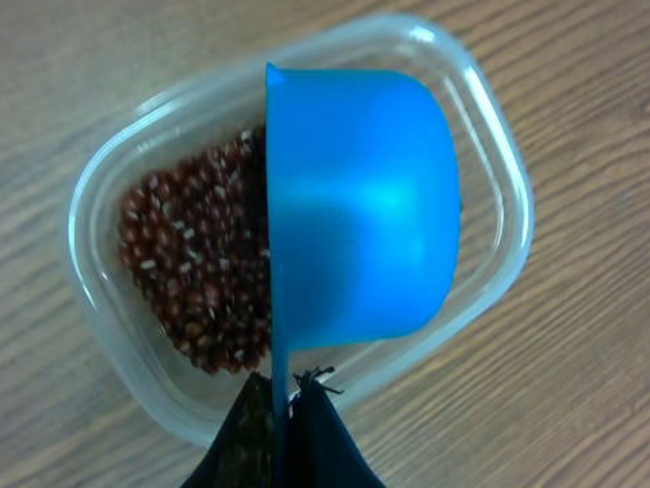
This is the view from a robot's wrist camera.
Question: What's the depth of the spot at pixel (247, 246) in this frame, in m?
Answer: 0.170 meters

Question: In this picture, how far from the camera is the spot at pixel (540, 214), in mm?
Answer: 266 millimeters

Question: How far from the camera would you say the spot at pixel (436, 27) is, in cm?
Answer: 24.3 centimeters

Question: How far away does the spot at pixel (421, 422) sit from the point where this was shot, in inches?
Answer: 9.5 inches

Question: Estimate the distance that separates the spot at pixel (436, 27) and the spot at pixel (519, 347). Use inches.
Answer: 7.3 inches

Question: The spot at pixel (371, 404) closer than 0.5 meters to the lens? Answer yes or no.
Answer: yes

